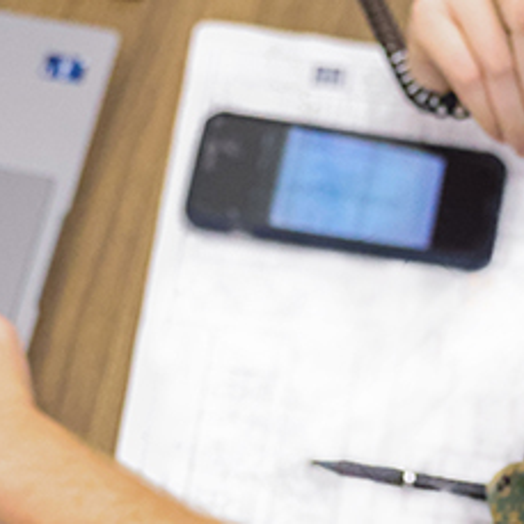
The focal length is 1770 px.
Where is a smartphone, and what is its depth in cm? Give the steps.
Position in the image: (346, 191)
Edge pixels: (193, 168), (499, 213)
Apparent size = √((499 − 193)² + (213 − 168)²) = 309 px
Physical size ≈ 14.5 cm
Depth = focal length × physical size / apparent size = 1770 × 14.5 / 309 = 83.1 cm
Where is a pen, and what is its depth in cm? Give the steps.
Position in the image: (403, 479)
Edge pixels: (314, 463), (483, 493)
Apparent size = √((483 − 314)² + (493 − 463)²) = 172 px
Physical size ≈ 7.5 cm
Depth = focal length × physical size / apparent size = 1770 × 7.5 / 172 = 77.2 cm
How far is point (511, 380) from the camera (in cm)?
80.5
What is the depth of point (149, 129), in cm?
86.6
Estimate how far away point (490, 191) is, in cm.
83.6
